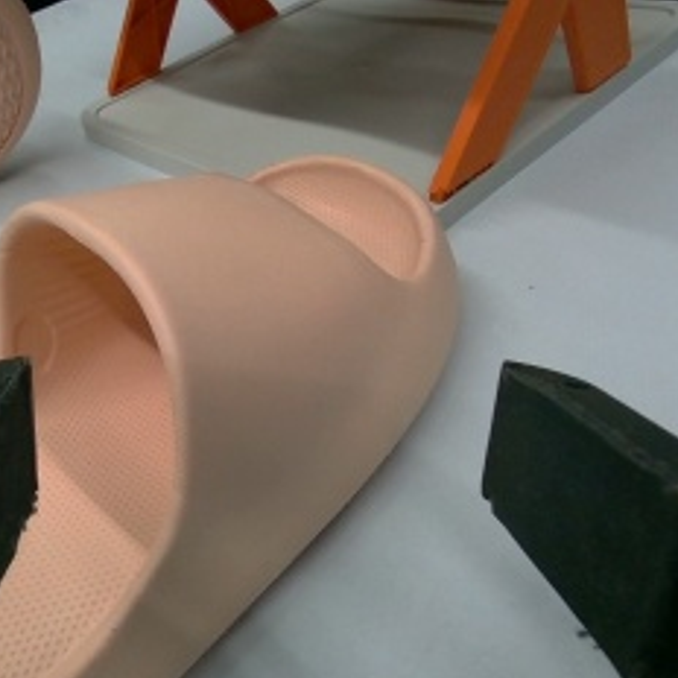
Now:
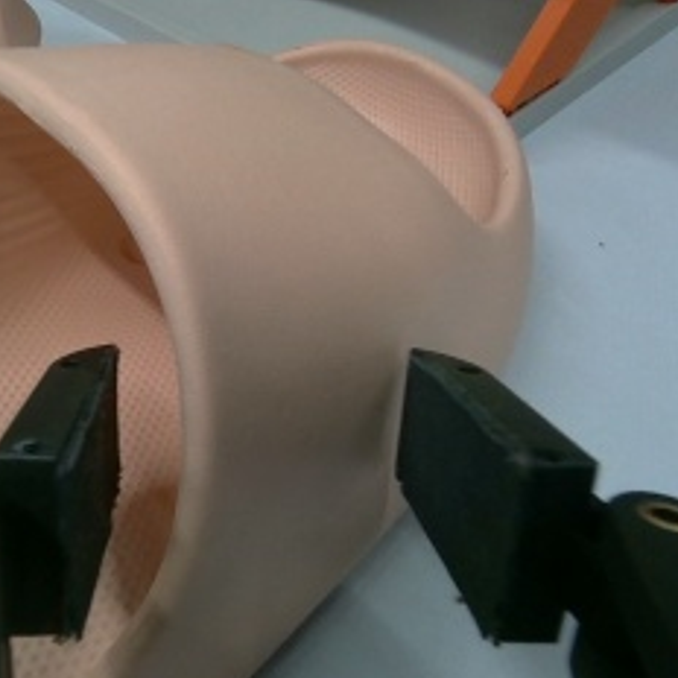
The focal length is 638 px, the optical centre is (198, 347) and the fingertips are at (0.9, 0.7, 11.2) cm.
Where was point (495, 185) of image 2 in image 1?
[417, 251]
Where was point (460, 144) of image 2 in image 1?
[391, 224]
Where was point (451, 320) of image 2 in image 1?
[382, 355]
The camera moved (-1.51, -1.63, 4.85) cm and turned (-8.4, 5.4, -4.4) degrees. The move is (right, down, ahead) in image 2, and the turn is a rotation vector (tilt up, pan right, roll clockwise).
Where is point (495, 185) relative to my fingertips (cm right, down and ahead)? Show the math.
In image 1: (417, 251)
Lens distortion: small
Without the rotation = (417, 251) rotated by (8.4, -5.4, 4.4) degrees = (368, 172)
Parallax in x = 368 - 495 = -127 px
Pixels from centre = 368 - 198 = 170 px
Depth = (focal length * move right - pixels from centre * move ahead) / parallax = (638 * (-1.51) - 170 * 4.85) / (-127) = (-963.38 - 824.5) / (-127) = -1787.88 / (-127) = 14.1 cm
Right of the camera = (x - centre x) * depth / focal length = (495 - 198) * 14.1 / 638 = 6.6 cm
Down from the camera = (y - centre y) * depth / focal length = (185 - 347) * 14.1 / 638 = -3.6 cm
From the fingertips = (right, down, depth) - fingertips = (6.6, -3.6, 14.1) - (0.9, 0.7, 11.2) = (5.7, -4.3, 2.9) cm
If I closed now, would that point be between the fingertips? no
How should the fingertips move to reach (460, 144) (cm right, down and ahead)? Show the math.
In image 1: (391, 224)
Lens distortion: small
Without the rotation = (391, 224) rotated by (8.4, -5.4, 4.4) degrees = (345, 141)
Parallax in x = 345 - 460 = -115 px
Pixels from centre = 345 - 198 = 147 px
Depth = (focal length * move right - pixels from centre * move ahead) / parallax = (638 * (-1.51) - 147 * 4.85) / (-115) = (-963.38 - 712.95) / (-115) = -1676.33 / (-115) = 14.6 cm
Right of the camera = (x - centre x) * depth / focal length = (460 - 198) * 14.6 / 638 = 6.0 cm
Down from the camera = (y - centre y) * depth / focal length = (144 - 347) * 14.6 / 638 = -4.6 cm
From the fingertips = (right, down, depth) - fingertips = (6.0, -4.6, 14.6) - (0.9, 0.7, 11.2) = (5.1, -5.3, 3.4) cm
If I closed now, would that point be between the fingertips? no
